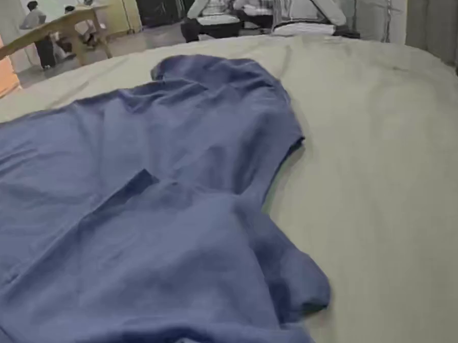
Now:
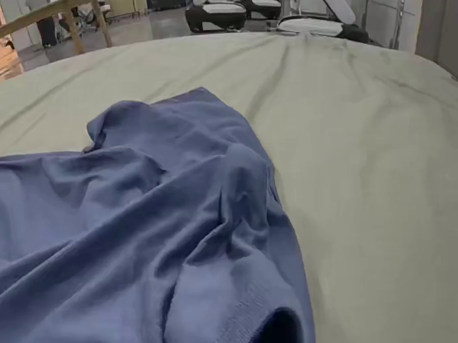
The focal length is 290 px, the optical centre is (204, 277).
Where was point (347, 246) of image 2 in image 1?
[367, 174]
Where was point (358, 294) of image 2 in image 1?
[384, 206]
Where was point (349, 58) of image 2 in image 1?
[345, 49]
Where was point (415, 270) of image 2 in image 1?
[426, 191]
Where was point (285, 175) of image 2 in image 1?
[306, 131]
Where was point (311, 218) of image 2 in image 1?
[334, 157]
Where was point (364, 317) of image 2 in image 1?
[392, 221]
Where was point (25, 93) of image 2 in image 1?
[43, 97]
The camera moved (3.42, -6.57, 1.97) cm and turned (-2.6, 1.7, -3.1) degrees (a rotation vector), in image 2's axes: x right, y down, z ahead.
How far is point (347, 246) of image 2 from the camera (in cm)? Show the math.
Match in image 1: (367, 174)
Lens distortion: too large to triangulate
Estimated depth ≈ 18.9 cm
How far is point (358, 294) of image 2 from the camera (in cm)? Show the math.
Match in image 1: (384, 206)
Lens distortion: too large to triangulate
Estimated depth ≈ 16.8 cm
